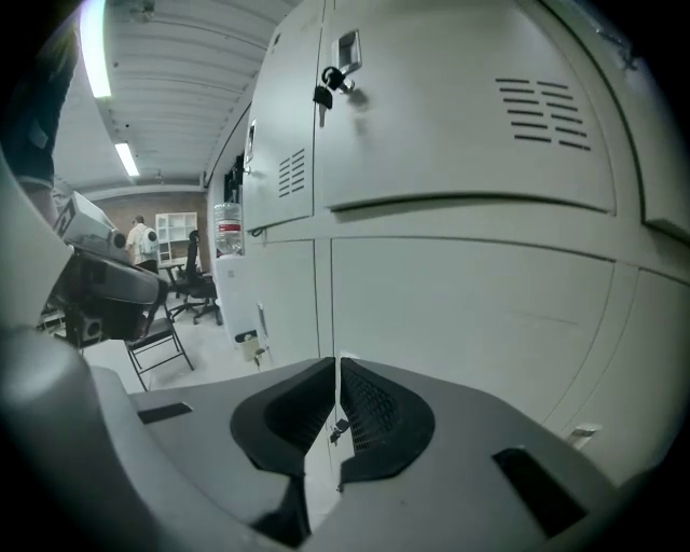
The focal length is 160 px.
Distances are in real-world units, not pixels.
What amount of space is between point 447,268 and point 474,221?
3.8 cm

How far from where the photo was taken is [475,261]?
0.304 feet

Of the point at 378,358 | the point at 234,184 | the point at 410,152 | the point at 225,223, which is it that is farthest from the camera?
the point at 234,184

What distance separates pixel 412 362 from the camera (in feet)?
0.444

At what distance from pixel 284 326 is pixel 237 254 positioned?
4.582 ft

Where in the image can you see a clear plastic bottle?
[226,232]

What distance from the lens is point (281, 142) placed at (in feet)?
0.705

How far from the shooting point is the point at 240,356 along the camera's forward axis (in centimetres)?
128.2

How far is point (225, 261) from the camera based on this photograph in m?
1.218

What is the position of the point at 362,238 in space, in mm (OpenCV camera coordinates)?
(19, -38, 151)

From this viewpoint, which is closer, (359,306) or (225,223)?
(359,306)

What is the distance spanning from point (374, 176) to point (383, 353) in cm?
16.6

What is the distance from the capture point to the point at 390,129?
103 millimetres

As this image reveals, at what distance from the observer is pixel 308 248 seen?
0.678 ft

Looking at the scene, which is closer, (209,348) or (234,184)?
(209,348)

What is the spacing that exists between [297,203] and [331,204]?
0.081m

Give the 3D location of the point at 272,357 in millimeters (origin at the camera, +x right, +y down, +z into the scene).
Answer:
(-192, 217, 402)

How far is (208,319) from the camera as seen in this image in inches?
73.77
